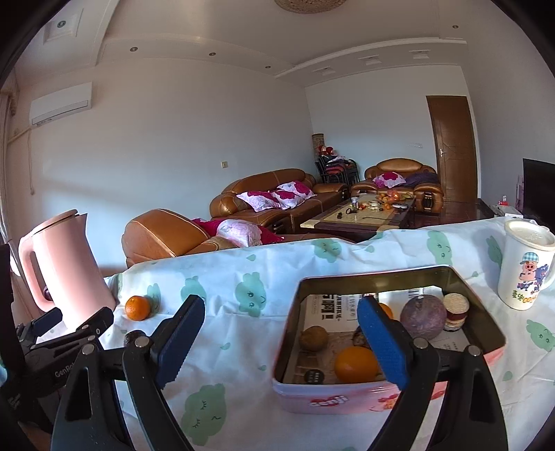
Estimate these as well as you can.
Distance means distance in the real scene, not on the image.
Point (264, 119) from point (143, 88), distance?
6.9 feet
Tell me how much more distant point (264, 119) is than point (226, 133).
1.7 feet
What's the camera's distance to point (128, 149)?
5.8 feet
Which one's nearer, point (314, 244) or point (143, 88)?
point (314, 244)
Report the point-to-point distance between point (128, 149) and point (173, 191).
2.6 feet
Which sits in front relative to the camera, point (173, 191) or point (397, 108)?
point (173, 191)
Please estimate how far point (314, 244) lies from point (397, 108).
14.5 feet
